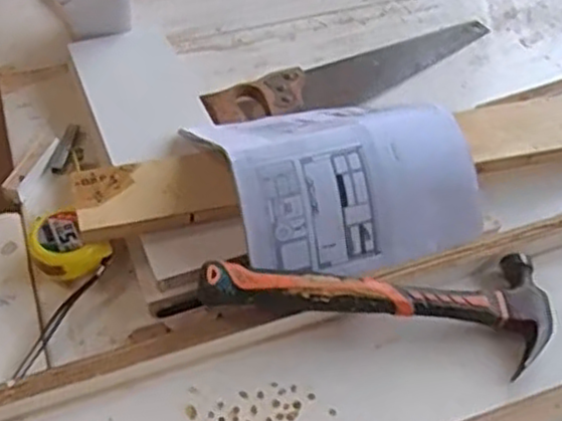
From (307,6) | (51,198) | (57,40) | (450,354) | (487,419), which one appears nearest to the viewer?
(487,419)

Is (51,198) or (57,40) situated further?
(57,40)

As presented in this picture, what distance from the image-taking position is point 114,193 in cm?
63.2

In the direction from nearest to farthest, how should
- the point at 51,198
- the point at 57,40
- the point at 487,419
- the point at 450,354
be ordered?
the point at 487,419, the point at 450,354, the point at 51,198, the point at 57,40

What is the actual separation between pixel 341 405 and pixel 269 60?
44.5 centimetres

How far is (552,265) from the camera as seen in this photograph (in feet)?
2.11

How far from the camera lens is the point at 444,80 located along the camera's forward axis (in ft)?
2.76

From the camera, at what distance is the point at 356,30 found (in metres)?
0.91

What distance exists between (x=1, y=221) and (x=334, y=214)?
0.32m

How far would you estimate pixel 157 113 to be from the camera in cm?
80.4

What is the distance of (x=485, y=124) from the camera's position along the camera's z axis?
712 millimetres

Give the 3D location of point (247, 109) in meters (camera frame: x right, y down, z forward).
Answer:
(-0.037, -0.112, 0.786)

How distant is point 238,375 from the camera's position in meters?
0.56

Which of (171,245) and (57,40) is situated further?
(57,40)

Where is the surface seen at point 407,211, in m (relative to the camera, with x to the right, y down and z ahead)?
(0.108, 0.000, 0.629)

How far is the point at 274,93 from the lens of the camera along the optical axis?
787mm

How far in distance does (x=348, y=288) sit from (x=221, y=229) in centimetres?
12.8

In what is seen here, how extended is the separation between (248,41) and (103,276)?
382mm

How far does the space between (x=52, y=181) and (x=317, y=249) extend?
287mm

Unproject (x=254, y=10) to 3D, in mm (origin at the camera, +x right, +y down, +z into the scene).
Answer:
(-34, -260, 922)

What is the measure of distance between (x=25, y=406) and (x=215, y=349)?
5.75 inches

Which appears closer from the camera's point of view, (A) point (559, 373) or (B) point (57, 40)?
(A) point (559, 373)

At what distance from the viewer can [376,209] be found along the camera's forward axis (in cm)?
61.9
